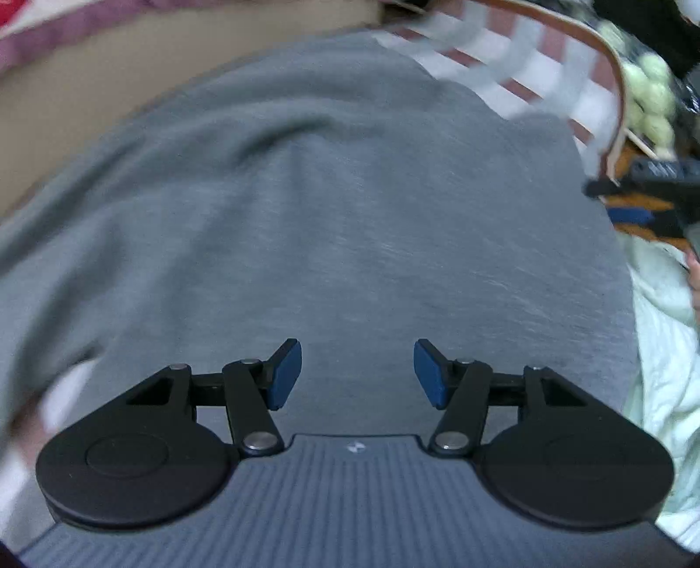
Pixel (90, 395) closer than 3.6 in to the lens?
nope

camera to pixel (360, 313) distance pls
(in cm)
19.3 cm

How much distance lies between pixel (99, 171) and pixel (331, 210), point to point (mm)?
244 mm

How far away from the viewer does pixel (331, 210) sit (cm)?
23.3 cm

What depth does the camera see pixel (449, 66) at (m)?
0.438 m

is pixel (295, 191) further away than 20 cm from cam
yep

